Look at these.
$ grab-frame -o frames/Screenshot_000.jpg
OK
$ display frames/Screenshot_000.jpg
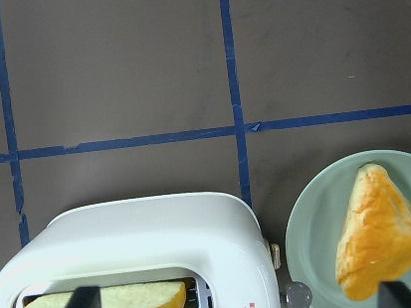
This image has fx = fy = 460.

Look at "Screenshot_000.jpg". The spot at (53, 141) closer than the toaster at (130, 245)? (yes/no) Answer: no
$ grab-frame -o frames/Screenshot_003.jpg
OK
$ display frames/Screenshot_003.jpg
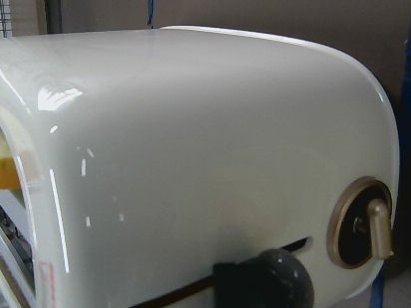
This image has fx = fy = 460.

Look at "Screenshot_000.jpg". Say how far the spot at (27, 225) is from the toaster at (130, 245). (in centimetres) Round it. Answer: around 21 cm
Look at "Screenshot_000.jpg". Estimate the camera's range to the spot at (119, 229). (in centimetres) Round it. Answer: around 39 cm
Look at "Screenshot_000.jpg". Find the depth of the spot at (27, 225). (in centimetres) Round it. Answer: around 51 cm
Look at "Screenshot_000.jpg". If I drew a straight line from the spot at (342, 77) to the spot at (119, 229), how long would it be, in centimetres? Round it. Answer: around 28 cm
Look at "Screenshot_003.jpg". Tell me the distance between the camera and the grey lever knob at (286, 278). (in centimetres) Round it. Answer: around 16 cm
